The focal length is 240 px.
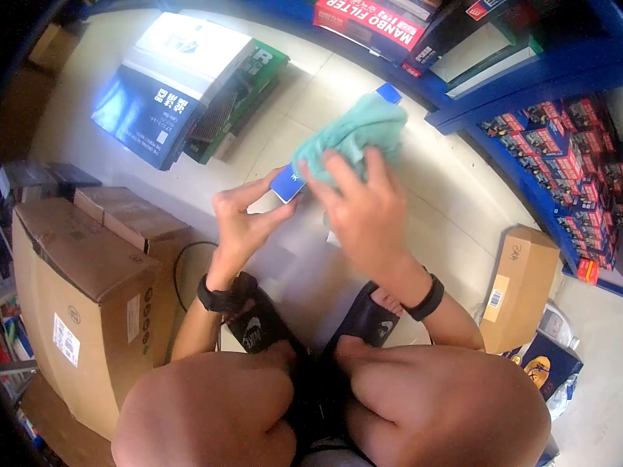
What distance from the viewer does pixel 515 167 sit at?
0.411m

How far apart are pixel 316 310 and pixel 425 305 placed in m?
0.295

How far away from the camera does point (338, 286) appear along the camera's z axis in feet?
1.692

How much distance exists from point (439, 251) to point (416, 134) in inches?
11.77

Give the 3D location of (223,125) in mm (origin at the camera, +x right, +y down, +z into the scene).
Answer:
(-160, -190, 374)

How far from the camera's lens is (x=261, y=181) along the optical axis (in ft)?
0.901

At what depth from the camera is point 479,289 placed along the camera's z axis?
547 mm

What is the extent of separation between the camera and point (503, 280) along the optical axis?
0.485m

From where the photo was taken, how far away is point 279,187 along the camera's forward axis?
0.278m

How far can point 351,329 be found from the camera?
1.694 feet

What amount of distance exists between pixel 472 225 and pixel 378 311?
0.344 m

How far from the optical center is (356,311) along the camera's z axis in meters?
0.517

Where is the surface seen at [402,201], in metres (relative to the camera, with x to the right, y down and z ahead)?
(0.093, -0.033, 0.232)

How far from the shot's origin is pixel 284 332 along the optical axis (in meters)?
0.531

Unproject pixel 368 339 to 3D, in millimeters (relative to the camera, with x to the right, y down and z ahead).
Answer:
(125, 237, 486)

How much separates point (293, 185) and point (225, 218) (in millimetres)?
88
